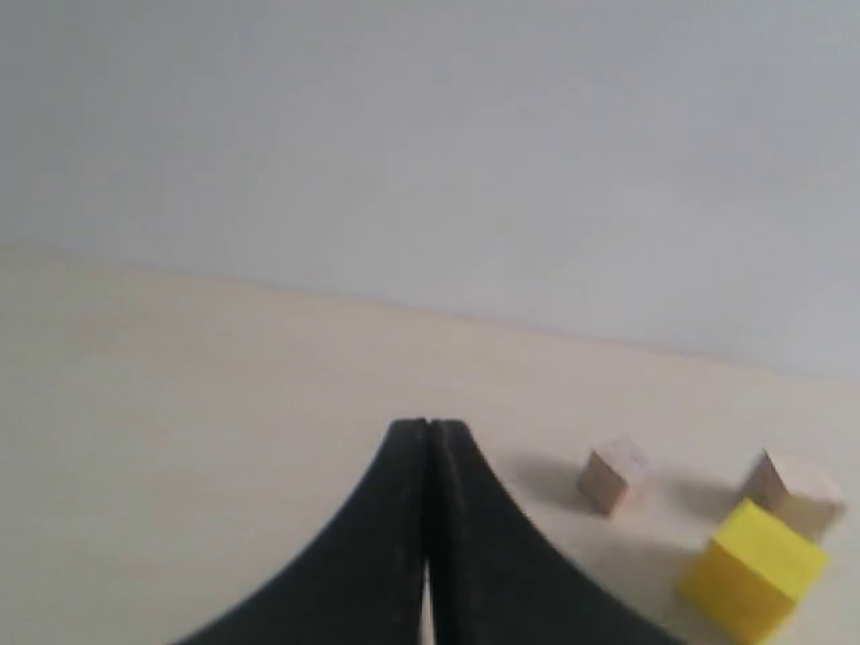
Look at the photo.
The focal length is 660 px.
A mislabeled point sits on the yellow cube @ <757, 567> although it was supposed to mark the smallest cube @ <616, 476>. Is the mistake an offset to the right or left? Right.
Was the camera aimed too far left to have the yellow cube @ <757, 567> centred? Yes.
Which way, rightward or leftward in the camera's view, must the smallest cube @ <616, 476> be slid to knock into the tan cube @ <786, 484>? Rightward.
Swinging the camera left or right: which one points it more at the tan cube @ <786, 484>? Right.
